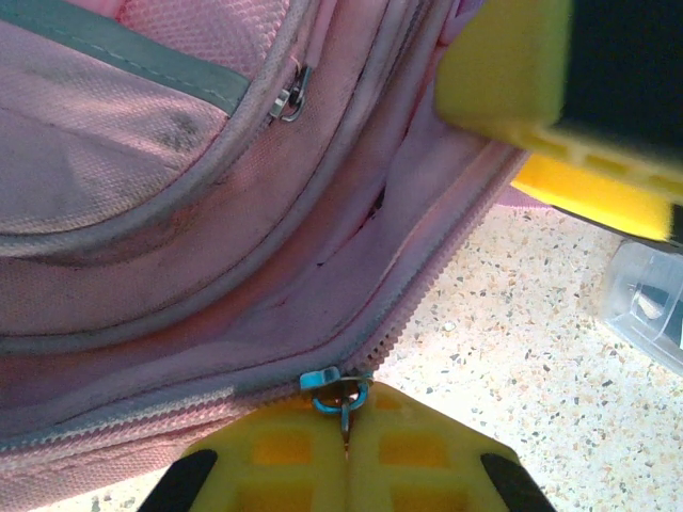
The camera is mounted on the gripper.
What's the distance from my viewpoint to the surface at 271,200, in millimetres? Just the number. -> 133
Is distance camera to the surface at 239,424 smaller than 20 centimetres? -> Yes
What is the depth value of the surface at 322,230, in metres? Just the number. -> 0.137
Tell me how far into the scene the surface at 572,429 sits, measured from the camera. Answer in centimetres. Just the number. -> 19.0
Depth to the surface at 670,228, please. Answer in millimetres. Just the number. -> 111
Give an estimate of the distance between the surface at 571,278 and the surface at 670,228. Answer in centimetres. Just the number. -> 8.1
